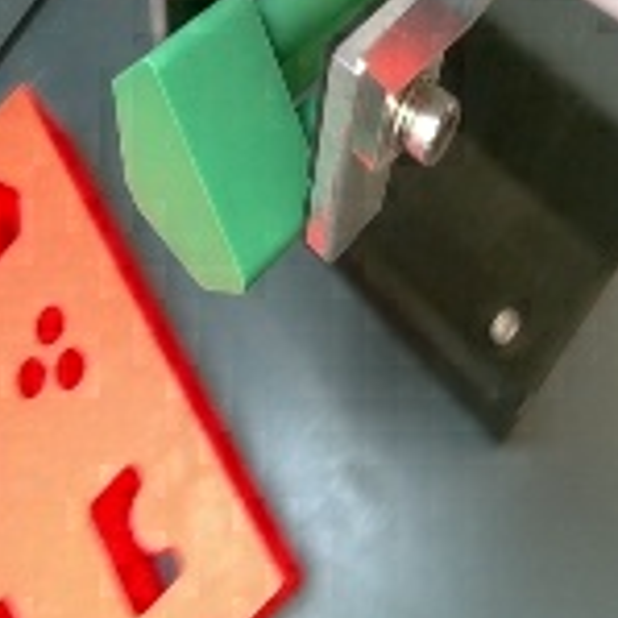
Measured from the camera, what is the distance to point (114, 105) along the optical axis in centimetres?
36.6

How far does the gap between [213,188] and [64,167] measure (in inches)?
7.97

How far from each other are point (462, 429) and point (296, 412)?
2.94 inches

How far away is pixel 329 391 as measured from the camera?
0.314 meters

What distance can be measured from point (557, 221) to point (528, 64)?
54 millimetres

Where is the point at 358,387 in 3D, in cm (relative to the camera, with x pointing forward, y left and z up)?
(31.2, -2.2, -2.7)

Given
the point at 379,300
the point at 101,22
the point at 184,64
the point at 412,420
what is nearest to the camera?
the point at 184,64

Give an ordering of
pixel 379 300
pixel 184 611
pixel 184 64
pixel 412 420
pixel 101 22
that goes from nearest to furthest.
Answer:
pixel 184 64, pixel 184 611, pixel 379 300, pixel 412 420, pixel 101 22

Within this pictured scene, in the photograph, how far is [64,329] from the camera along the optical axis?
0.965ft

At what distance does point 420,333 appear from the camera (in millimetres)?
261

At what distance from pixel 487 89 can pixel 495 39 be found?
1.8 cm

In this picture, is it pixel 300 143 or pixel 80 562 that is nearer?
pixel 300 143

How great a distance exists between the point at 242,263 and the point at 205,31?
37 millimetres

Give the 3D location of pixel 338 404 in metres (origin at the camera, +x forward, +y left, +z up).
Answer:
(0.312, -0.013, -0.033)

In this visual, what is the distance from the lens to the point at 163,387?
27.5cm

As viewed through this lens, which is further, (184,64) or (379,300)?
(379,300)

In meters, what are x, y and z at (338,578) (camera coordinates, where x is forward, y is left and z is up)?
(0.298, -0.012, -0.090)

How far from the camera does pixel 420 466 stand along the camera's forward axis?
301 millimetres

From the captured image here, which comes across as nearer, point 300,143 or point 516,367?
point 300,143

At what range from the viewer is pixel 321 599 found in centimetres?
29.7

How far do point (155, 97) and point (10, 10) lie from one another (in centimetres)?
31.2

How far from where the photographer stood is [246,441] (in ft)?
1.036

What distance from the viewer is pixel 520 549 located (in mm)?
288
